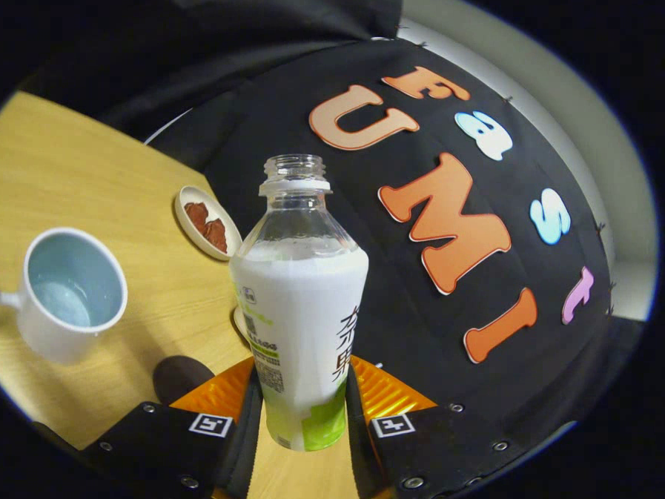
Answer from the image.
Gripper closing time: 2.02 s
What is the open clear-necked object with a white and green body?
It is a plastic bottle without a cap.

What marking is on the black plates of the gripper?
Black-and-white square markers

Which is closest to the camera between the bottle at (300, 308) and the spot at (206, 222)? Answer in a sentence.
The bottle is closer.

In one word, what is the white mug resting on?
Table

Depth difference? the black cloth wall at (417, 331) vs. the surface at (371, 394). Tell me briefly.
Around 18.1 inches deeper.

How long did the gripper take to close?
2.02 s

